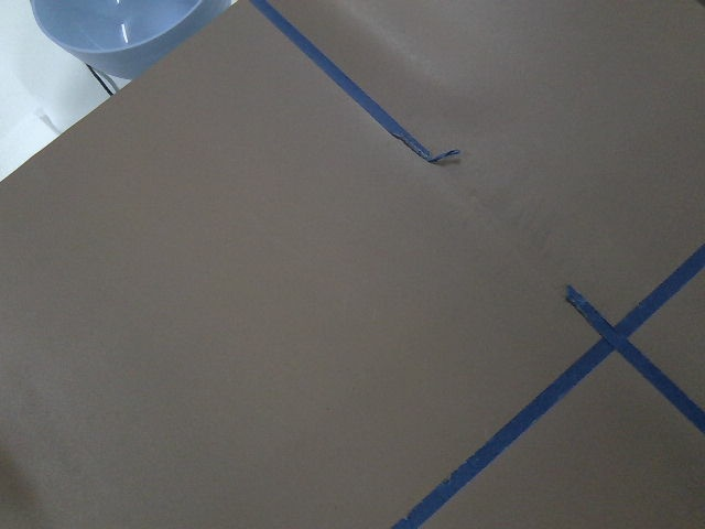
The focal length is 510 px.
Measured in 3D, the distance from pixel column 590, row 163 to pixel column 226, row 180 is 10.4 in.
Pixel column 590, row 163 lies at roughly 13.9 in from the camera.
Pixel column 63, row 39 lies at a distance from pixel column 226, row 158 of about 8.8 in.
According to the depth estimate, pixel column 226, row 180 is 15.5 in from the camera.
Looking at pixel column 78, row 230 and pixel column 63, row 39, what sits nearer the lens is pixel column 78, row 230.
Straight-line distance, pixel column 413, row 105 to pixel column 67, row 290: 11.6 in.
